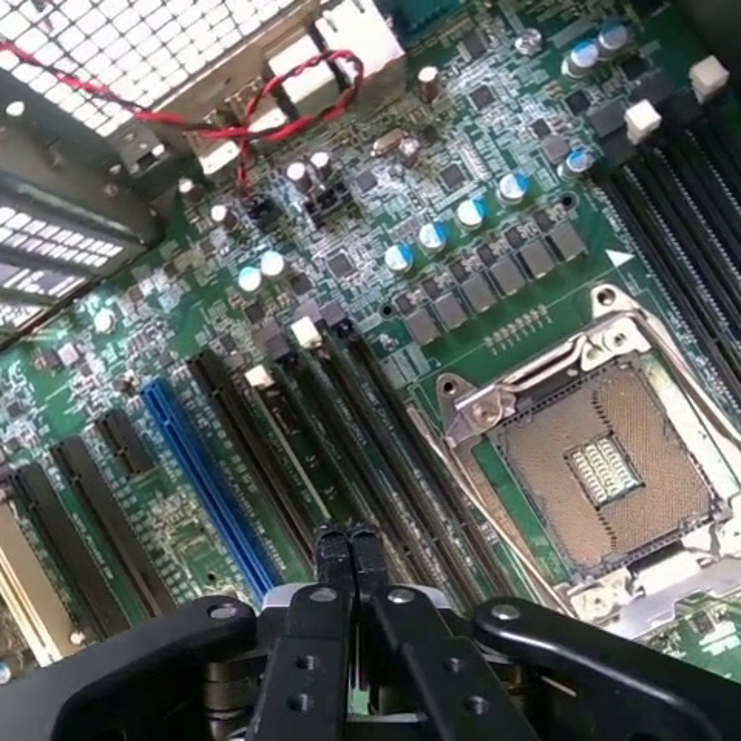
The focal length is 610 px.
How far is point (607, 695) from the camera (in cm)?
8.6
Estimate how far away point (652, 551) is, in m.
0.189
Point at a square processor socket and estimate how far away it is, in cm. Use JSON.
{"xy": [604, 463], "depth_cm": 19.2}
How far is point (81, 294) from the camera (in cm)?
22.5
